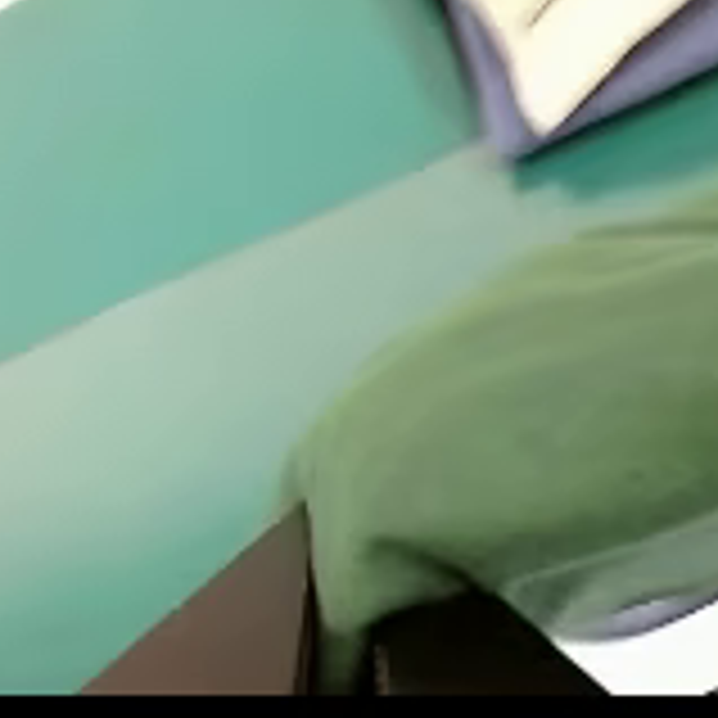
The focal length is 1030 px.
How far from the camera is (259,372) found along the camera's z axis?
1.897 ft

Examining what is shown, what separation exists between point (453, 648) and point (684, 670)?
354 mm

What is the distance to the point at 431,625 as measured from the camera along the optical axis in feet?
0.405

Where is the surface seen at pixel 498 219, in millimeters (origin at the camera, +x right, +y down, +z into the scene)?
(75, -75, 564)

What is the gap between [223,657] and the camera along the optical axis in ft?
0.361

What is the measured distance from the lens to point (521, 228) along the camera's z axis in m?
0.556

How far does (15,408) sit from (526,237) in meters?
0.328

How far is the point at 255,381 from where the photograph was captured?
0.577 m

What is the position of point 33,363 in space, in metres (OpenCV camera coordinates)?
(-0.207, 0.003, 0.646)

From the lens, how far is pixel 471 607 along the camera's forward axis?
125mm

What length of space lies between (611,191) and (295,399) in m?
0.198

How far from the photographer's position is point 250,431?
0.563m

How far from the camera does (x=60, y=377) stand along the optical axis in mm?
633

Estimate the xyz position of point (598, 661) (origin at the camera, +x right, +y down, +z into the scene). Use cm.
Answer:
(10.1, 12.8, 44.5)

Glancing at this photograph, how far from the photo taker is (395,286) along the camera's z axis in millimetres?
570
